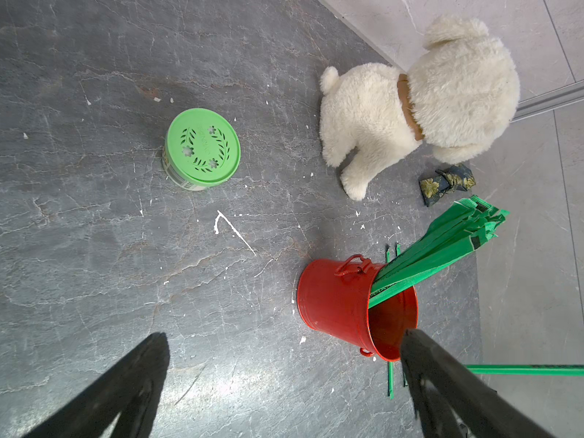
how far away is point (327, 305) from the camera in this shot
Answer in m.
Roughly 0.285 meters from the viewpoint.
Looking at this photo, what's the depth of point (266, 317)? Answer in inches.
11.9 inches or so.
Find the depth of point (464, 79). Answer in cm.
Somewhere near 25.8 centimeters.
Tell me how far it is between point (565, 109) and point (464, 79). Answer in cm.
Best guess: 68.2 centimeters.
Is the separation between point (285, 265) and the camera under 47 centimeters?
yes
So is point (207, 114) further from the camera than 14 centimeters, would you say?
yes
